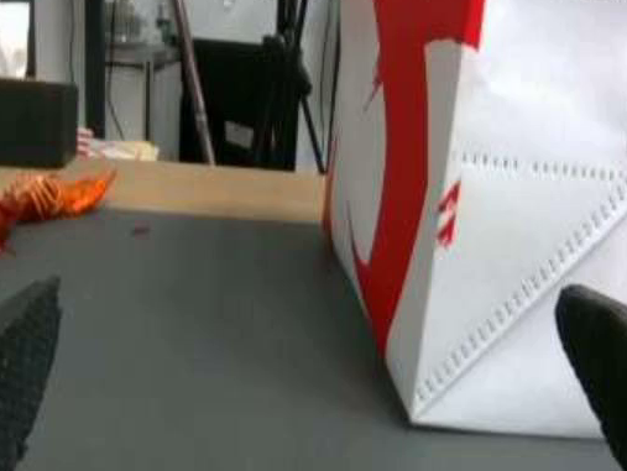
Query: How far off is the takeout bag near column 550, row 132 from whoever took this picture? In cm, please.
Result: 26.7cm
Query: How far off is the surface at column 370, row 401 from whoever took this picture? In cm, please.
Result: 30.3cm
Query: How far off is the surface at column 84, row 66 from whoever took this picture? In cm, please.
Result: 131.7cm
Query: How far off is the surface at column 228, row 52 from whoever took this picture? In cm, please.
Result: 273.7cm
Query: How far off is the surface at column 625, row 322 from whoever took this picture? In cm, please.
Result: 10.7cm
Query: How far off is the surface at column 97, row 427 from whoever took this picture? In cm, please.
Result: 26.0cm
